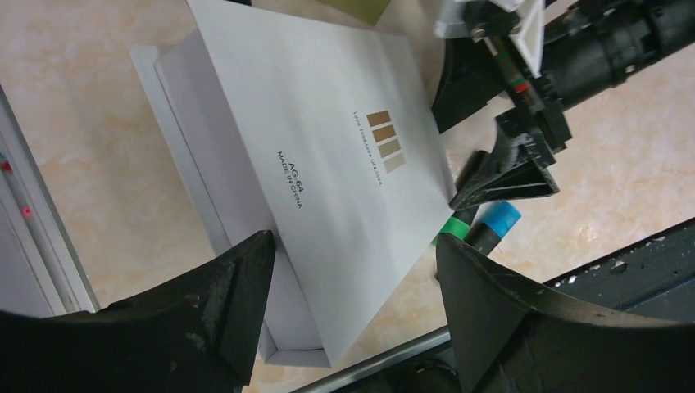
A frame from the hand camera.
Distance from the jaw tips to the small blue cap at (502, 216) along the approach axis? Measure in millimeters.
129 millimeters in the pointing direction.
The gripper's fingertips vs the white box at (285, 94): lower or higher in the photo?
In the photo, the gripper's fingertips appear lower than the white box at (285, 94).
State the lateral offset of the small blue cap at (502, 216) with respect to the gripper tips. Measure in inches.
Maybe 5.8 inches to the right.
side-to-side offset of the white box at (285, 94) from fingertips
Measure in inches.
It comes to 1.2 inches to the left.
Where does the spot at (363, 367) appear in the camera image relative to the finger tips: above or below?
The spot at (363, 367) appears below the finger tips in the camera image.
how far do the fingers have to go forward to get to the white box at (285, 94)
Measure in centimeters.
The white box at (285, 94) is 5.6 centimeters ahead.
